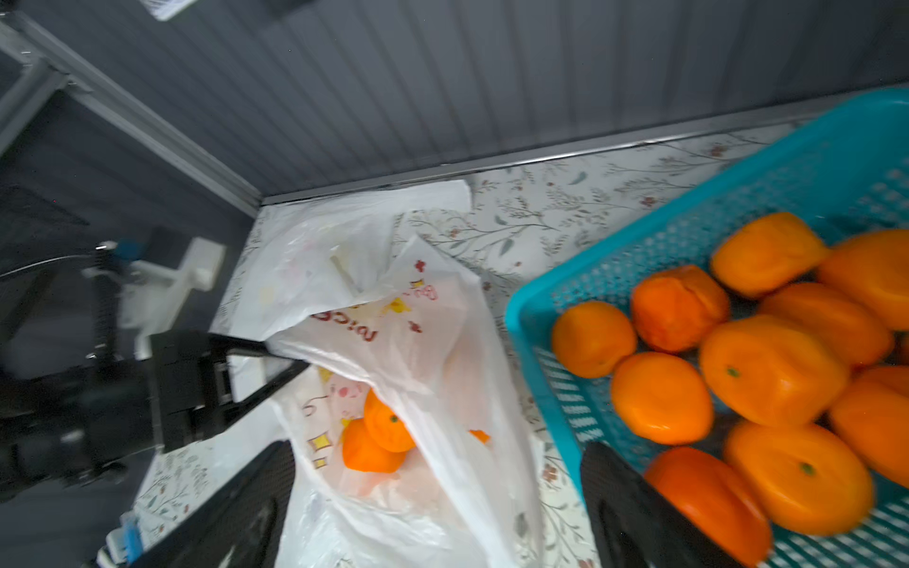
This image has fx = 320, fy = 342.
1. The teal basket at <639, 235> within 50 centimetres of the fingers' ends? Return a boolean.
True
2. Relative to my fingertips, how far to the side is the bag at <418, 320>?
2.7 centimetres left.
3. For this image, determine the depth of the bag at <418, 320>.
Approximately 34.6 centimetres.
